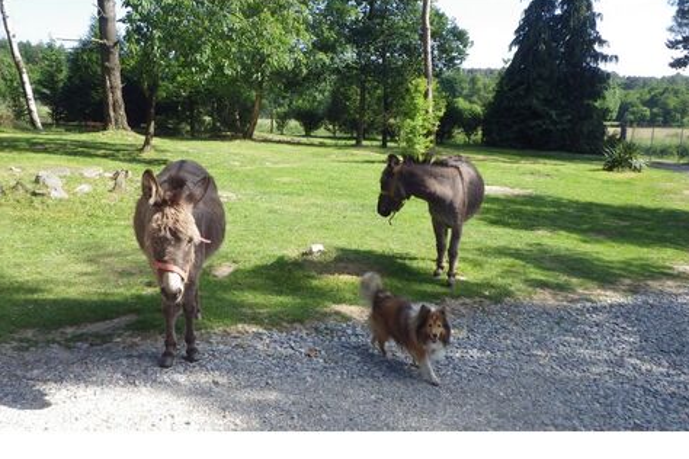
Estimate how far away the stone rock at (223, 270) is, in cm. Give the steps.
Edge pixels: (210, 274), (236, 266)
Real size ≈ 38.2 cm
Size in pixels = √((236 − 210)² + (274 − 266)²) = 27 px
Focal length ≈ 570 px
Distance = focal length × real size / size in pixels = 570 × 38.2 / 27 = 806.4 cm
